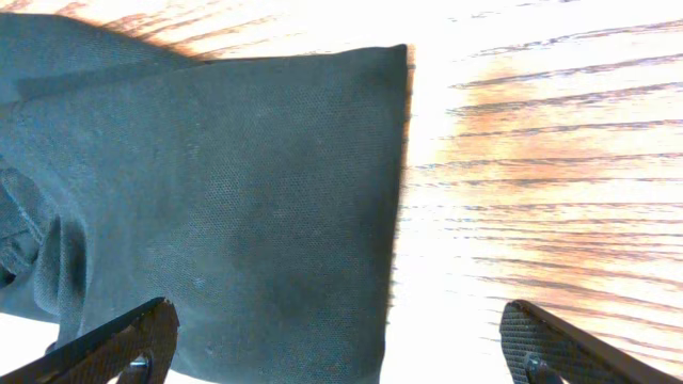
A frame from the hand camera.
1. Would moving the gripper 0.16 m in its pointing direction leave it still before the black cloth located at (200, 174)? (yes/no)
no
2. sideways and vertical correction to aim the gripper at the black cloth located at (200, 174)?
left: 0.063 m; up: 0.012 m
